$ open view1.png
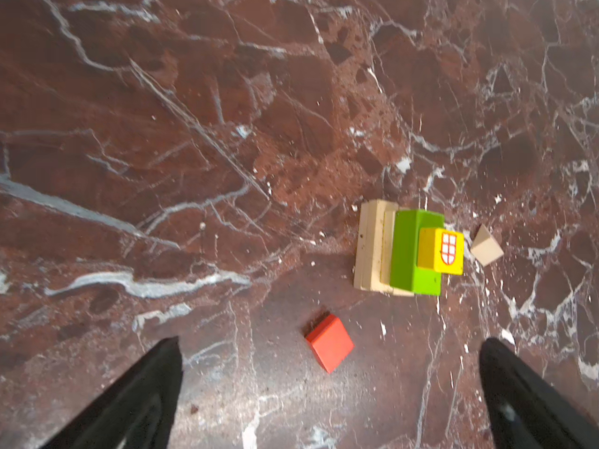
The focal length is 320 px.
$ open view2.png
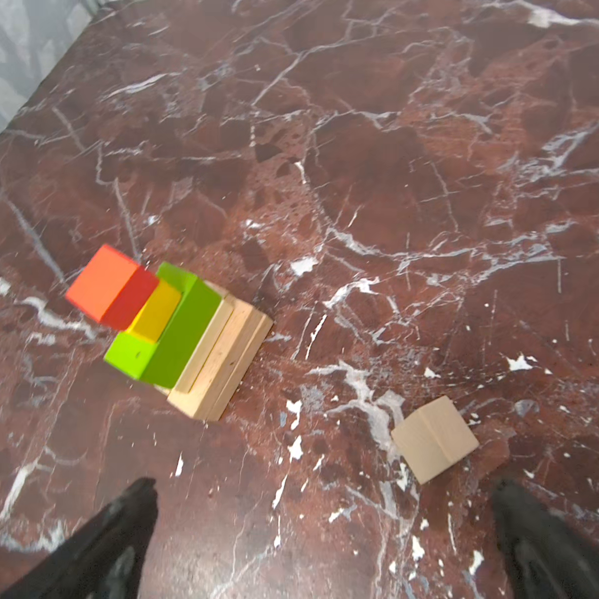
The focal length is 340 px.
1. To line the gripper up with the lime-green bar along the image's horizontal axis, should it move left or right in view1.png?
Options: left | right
right
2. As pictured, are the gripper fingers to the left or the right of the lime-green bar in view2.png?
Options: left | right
right
